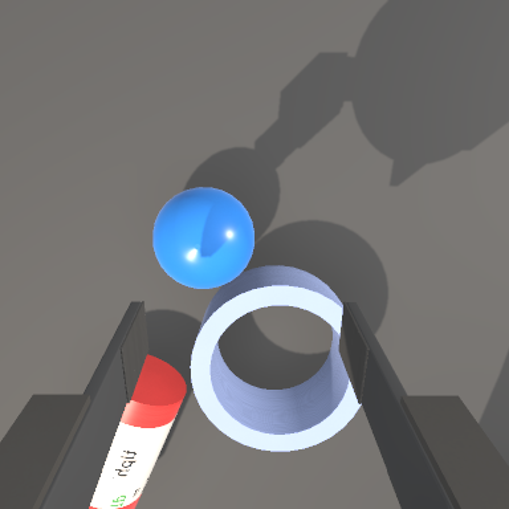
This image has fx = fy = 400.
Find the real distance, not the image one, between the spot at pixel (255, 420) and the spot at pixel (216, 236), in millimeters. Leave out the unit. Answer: 114
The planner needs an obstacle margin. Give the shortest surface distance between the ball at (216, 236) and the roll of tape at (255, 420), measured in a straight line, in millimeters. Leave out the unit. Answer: 5
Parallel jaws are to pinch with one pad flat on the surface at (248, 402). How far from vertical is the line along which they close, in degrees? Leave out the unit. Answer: 90
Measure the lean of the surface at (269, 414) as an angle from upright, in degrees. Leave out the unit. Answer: 0
